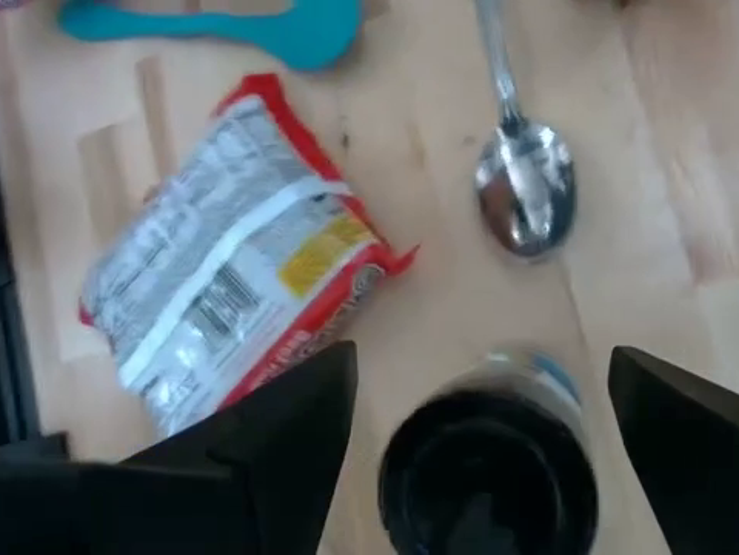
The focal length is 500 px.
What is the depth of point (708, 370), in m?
0.185
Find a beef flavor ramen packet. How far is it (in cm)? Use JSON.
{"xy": [231, 278], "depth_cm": 18.9}
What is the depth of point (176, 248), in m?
0.199
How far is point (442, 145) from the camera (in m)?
0.213
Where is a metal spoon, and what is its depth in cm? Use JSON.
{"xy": [525, 171], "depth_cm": 18.4}
